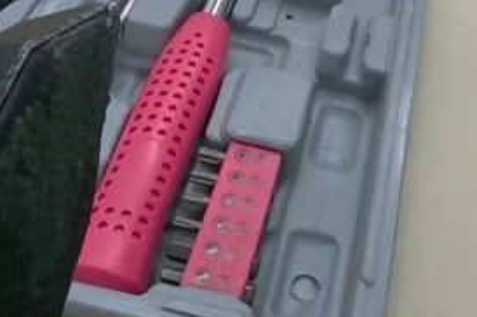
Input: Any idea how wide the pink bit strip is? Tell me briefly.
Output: Close to 1.7 centimetres.
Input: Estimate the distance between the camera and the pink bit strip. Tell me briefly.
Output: Around 18.8 centimetres.
